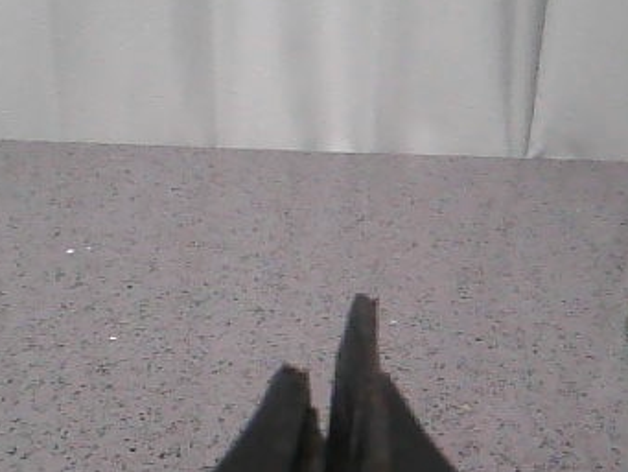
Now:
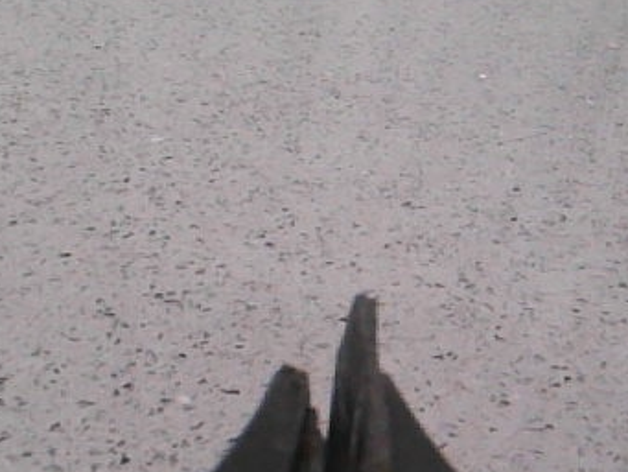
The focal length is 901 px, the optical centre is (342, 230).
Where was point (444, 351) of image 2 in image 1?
out of view
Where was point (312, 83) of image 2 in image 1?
out of view
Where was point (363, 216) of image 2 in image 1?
out of view
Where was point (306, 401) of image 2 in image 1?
on the gripper
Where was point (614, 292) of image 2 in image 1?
out of view
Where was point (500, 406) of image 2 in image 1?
out of view
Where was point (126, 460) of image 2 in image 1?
out of view
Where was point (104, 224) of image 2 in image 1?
out of view
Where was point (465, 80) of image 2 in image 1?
out of view
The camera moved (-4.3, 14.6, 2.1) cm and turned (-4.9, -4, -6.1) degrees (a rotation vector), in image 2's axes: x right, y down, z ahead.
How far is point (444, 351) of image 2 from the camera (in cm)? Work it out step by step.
Same point in image 1: out of view, so can't triangulate
Estimated depth ≈ 22.2 cm
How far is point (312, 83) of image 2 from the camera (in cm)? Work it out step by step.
Same point in image 1: out of view, so can't triangulate
Estimated depth ≈ 35.0 cm
